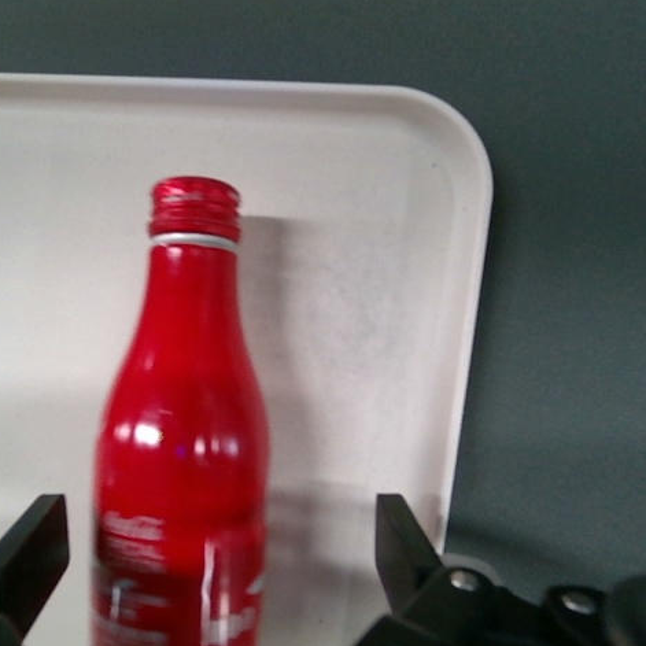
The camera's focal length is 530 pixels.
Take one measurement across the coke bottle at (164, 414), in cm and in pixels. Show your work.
True size ≈ 4.6 cm
Edges: (104, 413), (265, 416)
Apparent size = sqrt((265 - 104)^2 + (416 - 413)^2) = 161 px
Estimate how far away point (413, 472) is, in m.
0.175
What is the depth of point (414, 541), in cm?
11.3
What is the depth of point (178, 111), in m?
0.205
